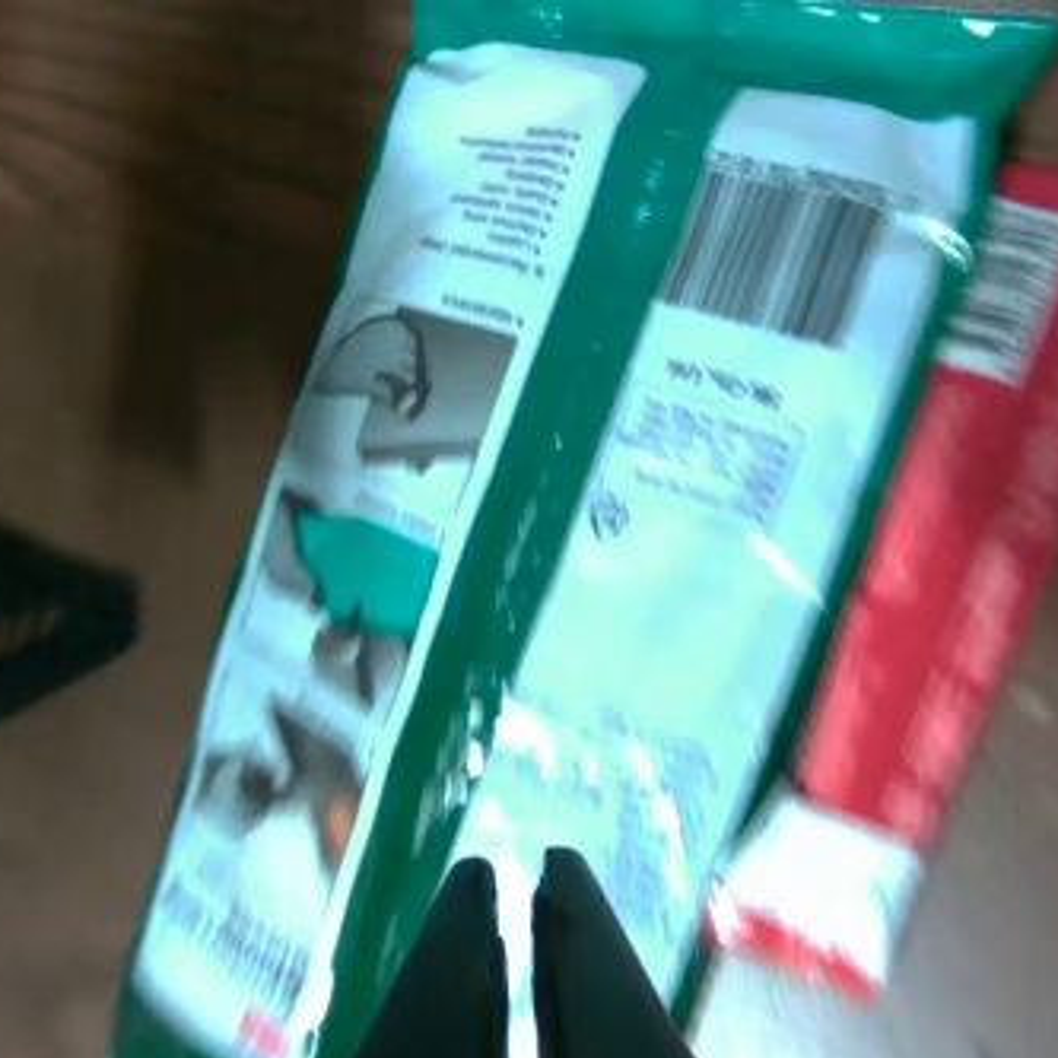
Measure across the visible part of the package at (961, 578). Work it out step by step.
True size ≈ 3.0 cm
Edge pixels: (875, 543), (1034, 608)
Size in pixels = sqrt((1034 - 875)^2 + (608 - 543)^2) = 172 px
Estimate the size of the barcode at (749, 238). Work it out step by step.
True size ≈ 3.5 cm
Edge pixels: (688, 221), (862, 270)
Size in pixels = sqrt((862 - 688)^2 + (270 - 221)^2) = 181 px
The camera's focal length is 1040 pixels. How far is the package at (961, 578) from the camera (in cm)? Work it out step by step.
Depth = focal length * true size / size in pixels = 1040 * 3.0 / 172 = 18.1 cm
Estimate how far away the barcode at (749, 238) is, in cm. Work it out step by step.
Depth = focal length * true size / size in pixels = 1040 * 3.5 / 181 = 20.1 cm
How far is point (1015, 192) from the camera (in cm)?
18.7
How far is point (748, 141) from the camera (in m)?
0.199
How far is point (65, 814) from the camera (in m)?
0.289
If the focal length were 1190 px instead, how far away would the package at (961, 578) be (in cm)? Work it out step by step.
Depth = focal length * true size / size in pixels = 1190 * 3.0 / 172 = 20.8 cm
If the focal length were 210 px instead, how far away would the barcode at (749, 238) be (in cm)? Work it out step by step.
Depth = focal length * true size / size in pixels = 210 * 3.5 / 181 = 4.1 cm
